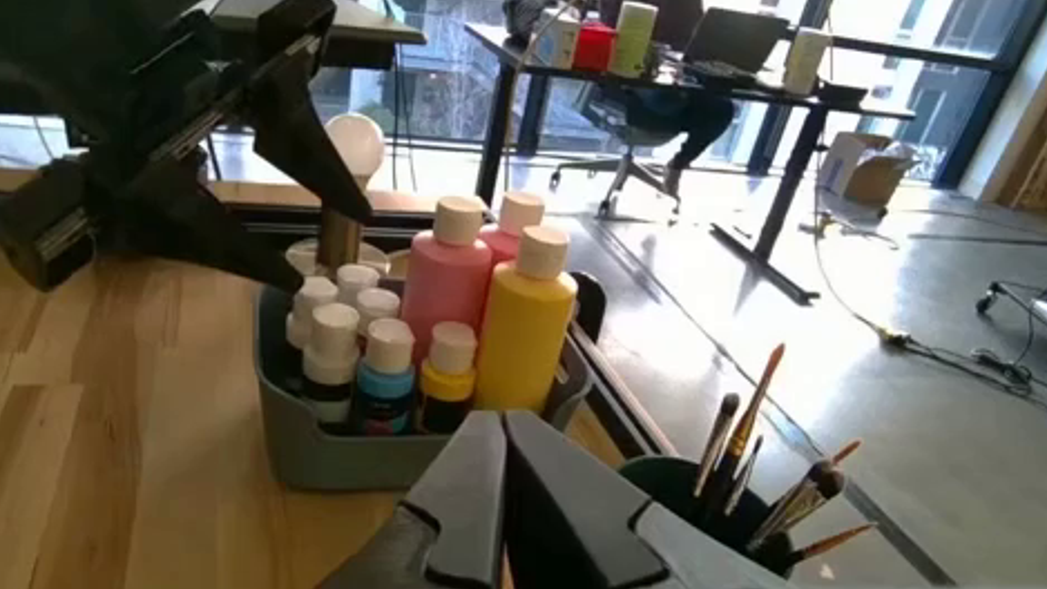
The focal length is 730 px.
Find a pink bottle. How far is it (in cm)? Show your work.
Location: (449, 300)
Edges: (406, 272), (488, 286)
Size in pixels = √((488 − 406)² + (286 − 272)²) = 83 px
Actual size ≈ 5.0 cm
Distance = focal length × actual size ÷ size in pixels = 730 × 5.0 ÷ 83 = 44.0 cm
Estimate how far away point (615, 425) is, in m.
0.530
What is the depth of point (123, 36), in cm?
28.5
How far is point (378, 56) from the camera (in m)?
1.135
